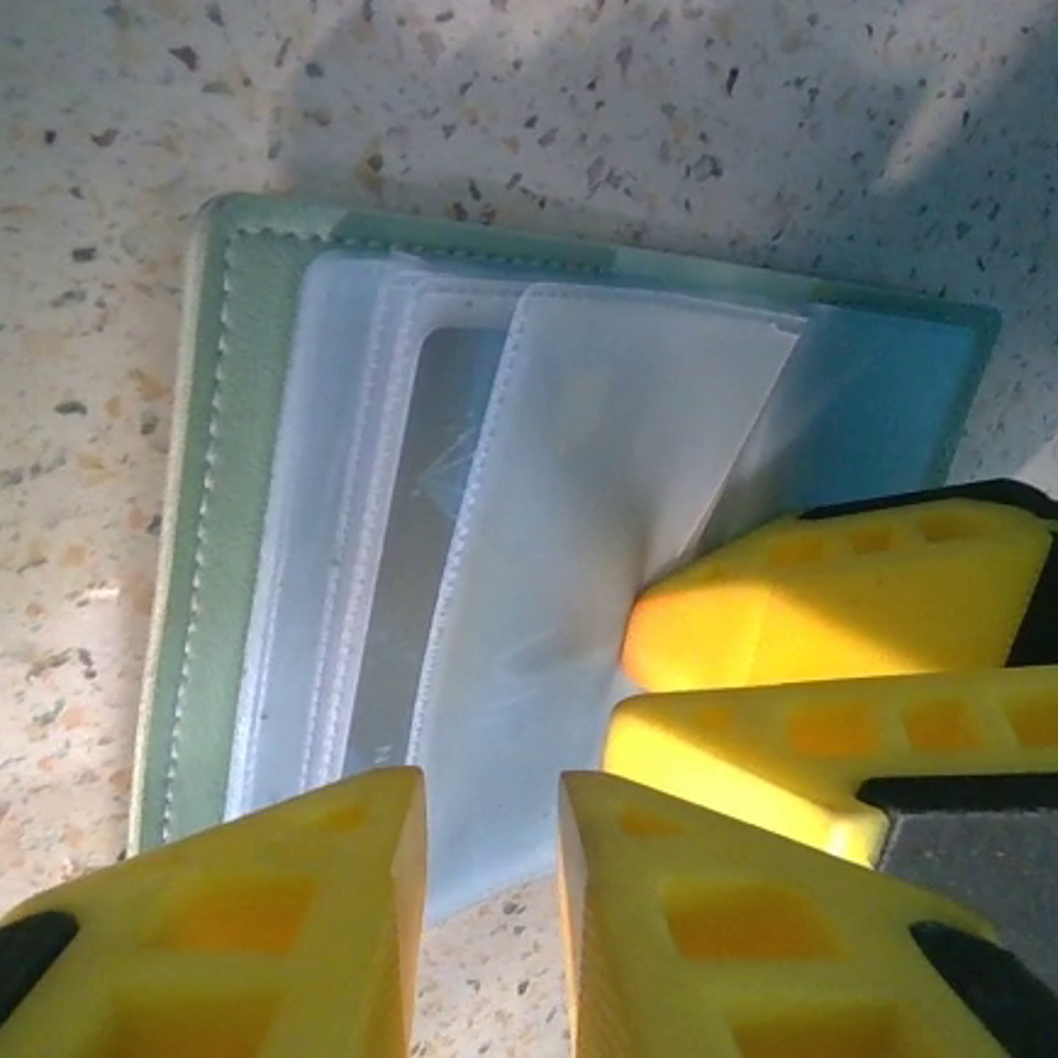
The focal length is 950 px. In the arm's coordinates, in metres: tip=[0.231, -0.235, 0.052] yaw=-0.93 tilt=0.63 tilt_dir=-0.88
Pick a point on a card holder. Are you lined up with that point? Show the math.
Card holder: at (627, 401)
Going straight down, the gripper lands at: (326, 648)
Error right in the picture ≈ 0.048 m
Error up in the picture ≈ 0.023 m
Picture right, in the arm's axes = (cos(yaw), sin(yaw)) = (cos(-0.93), sin(-0.93)) = (0.598, -0.802)
Picture up, in the arm's axes = (-sin(yaw), cos(yaw)) = (0.802, 0.598)
Move = error right × picture right + error up × picture up = 0.048 × (0.598, -0.802) + 0.023 × (0.802, 0.598) = (0.047, -0.025) m
Target = tip + move = (0.231, -0.235) + (0.047, -0.025) = (0.278, -0.260) m
Length of the move = √(0.047² + (-0.025)²) = 0.053 m
Lined up (within 0.02 m)? 0.053 ≥ 0.02, so no
